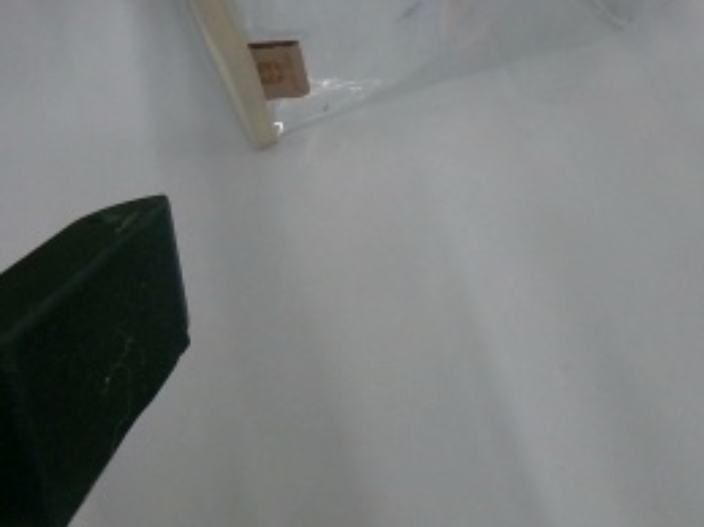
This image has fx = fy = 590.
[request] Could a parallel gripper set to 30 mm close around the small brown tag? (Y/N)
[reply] Y
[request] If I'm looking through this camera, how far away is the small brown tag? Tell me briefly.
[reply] Maybe 216 mm.
